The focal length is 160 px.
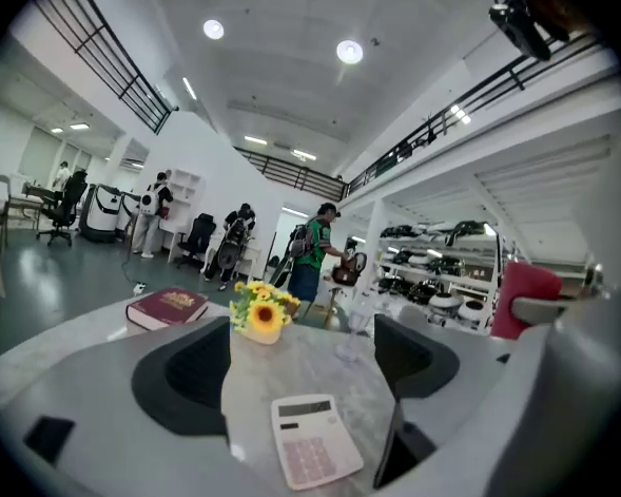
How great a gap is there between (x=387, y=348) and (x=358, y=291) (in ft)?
8.886

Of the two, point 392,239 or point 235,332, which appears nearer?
point 235,332

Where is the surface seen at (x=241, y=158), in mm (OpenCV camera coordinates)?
(-1522, -1997, 3071)

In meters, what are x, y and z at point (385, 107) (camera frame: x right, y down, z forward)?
(2.095, -3.840, 3.233)

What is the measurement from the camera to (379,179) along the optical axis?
2.860m

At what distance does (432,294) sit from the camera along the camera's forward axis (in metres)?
1.638

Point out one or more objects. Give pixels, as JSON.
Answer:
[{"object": "white calculator", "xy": [316, 440]}]

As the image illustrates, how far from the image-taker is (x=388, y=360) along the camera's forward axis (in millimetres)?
68

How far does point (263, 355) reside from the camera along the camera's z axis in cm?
36.6

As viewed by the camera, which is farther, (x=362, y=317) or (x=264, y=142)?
(x=264, y=142)

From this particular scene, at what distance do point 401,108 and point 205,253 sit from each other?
588.3 cm

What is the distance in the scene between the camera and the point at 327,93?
338.5 centimetres

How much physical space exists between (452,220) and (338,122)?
449.3cm

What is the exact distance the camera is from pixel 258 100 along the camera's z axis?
3.955 m

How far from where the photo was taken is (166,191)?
7.247 feet

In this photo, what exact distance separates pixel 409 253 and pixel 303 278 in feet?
5.043

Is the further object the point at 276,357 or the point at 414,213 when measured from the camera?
the point at 414,213

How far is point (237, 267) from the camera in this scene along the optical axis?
10.201 feet
